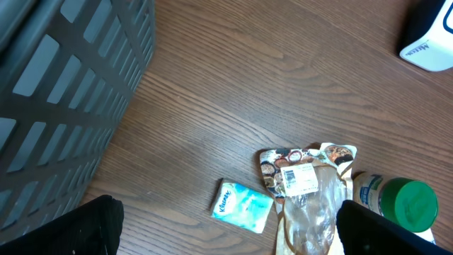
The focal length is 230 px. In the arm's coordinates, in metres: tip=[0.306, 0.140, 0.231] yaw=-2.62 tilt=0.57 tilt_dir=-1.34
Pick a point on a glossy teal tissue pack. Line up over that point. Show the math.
Glossy teal tissue pack: pixel (241, 207)
Going straight down, the gripper lands at: (196, 165)
Gap right in the image ~ 0.060 m
Gap up in the image ~ -0.055 m
Image right, in the arm's axes = (cos(yaw), sin(yaw)) = (cos(-2.62), sin(-2.62)) = (-0.867, -0.498)
Image up, in the arm's axes = (-sin(yaw), cos(yaw)) = (0.498, -0.867)
Move = gap right * image right + gap up * image up = 0.060 * (-0.867, -0.498) + (-0.055) * (0.498, -0.867) = (-0.079, 0.018) m
Target = tip + move = (0.306, 0.140) + (-0.079, 0.018) = (0.227, 0.158) m
Length of the move = sqrt((-0.079)**2 + 0.018**2) = 0.081 m
Already lined up (within 0.02 m)? 0.081 >= 0.02, so no
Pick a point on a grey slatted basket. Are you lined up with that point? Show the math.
Grey slatted basket: pixel (78, 47)
Going straight down, the gripper lands at: (196, 165)
Gap right in the image ~ -0.074 m
Gap up in the image ~ 0.078 m
Image right, in the arm's axes = (cos(yaw), sin(yaw)) = (cos(-2.62), sin(-2.62)) = (-0.867, -0.498)
Image up, in the arm's axes = (-sin(yaw), cos(yaw)) = (0.498, -0.867)
Move = gap right * image right + gap up * image up = -0.074 * (-0.867, -0.498) + 0.078 * (0.498, -0.867) = (0.103, -0.031) m
Target = tip + move = (0.306, 0.140) + (0.103, -0.031) = (0.409, 0.109) m
Length of the move = sqrt(0.103**2 + (-0.031)**2) = 0.108 m
Lined up (within 0.02 m)? 0.108 >= 0.02, so no
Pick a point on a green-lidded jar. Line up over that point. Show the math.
Green-lidded jar: pixel (400, 197)
Going straight down, the gripper lands at: (196, 165)
Gap right in the image ~ 0.252 m
Gap up in the image ~ -0.035 m
Image right, in the arm's axes = (cos(yaw), sin(yaw)) = (cos(-2.62), sin(-2.62)) = (-0.867, -0.498)
Image up, in the arm's axes = (-sin(yaw), cos(yaw)) = (0.498, -0.867)
Move = gap right * image right + gap up * image up = 0.252 * (-0.867, -0.498) + (-0.035) * (0.498, -0.867) = (-0.236, -0.095) m
Target = tip + move = (0.306, 0.140) + (-0.236, -0.095) = (0.070, 0.045) m
Length of the move = sqrt((-0.236)**2 + (-0.095)**2) = 0.254 m
Already lined up (within 0.02 m)? 0.254 >= 0.02, so no
